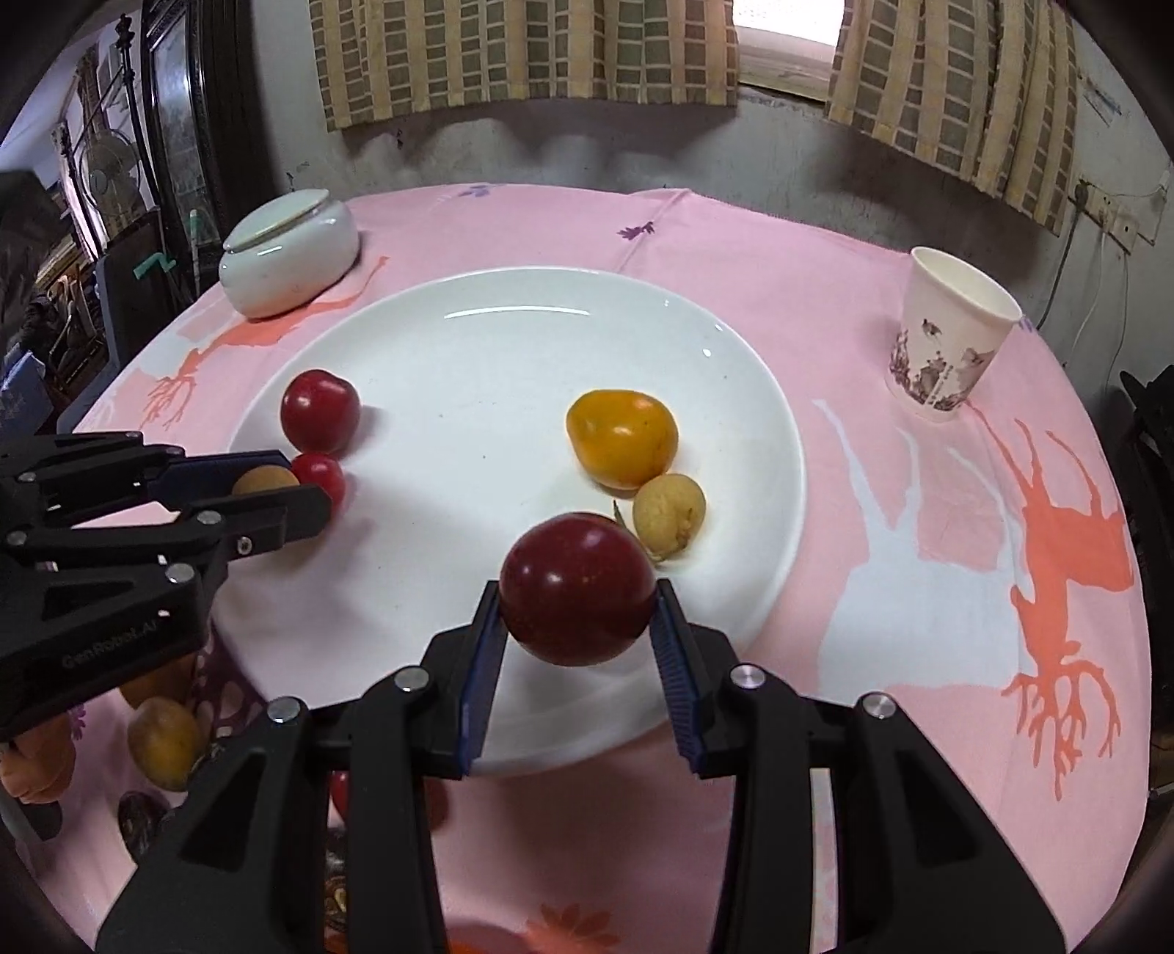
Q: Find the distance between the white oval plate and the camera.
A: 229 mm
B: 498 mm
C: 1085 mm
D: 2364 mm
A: A: 229 mm
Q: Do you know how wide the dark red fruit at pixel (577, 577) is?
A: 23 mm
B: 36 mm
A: B: 36 mm
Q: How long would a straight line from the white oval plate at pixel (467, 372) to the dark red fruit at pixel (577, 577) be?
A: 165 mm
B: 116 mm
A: A: 165 mm
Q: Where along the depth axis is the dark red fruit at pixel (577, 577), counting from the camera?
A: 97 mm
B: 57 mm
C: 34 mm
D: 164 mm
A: A: 97 mm
